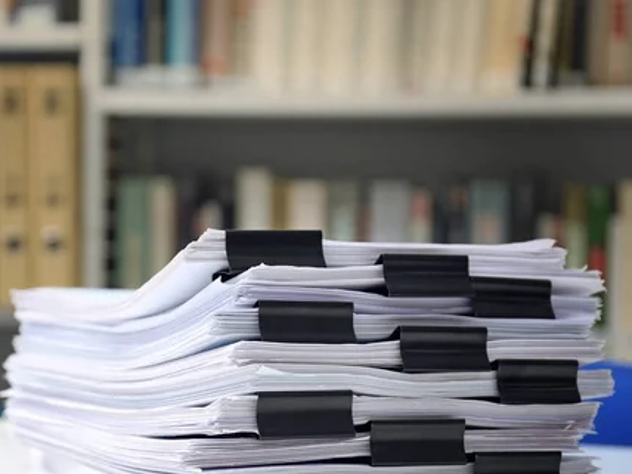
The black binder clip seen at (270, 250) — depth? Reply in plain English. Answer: The camera is separated from the black binder clip seen at (270, 250) by 0.977 meters.
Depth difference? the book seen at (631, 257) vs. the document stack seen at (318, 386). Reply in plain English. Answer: The front-to-back separation from the document stack seen at (318, 386) back to the book seen at (631, 257) is 1.179 meters.
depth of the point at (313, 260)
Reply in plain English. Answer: From the viewpoint of this photo, the point at (313, 260) is 0.982 meters away.
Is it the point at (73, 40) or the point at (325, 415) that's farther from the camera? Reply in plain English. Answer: Comparing how far the point at (73, 40) and the point at (325, 415) are from the camera, the farther is the point at (73, 40).
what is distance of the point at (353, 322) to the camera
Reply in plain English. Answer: The estimated depth of the point at (353, 322) from the camera is 0.980 meters.
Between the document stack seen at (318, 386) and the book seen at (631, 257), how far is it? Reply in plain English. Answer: The direct distance between the book seen at (631, 257) and the document stack seen at (318, 386) works out to 1.266 meters.
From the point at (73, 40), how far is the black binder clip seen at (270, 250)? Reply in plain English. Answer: The segment joining the point at (73, 40) and the black binder clip seen at (270, 250) has a length of 1.297 meters.
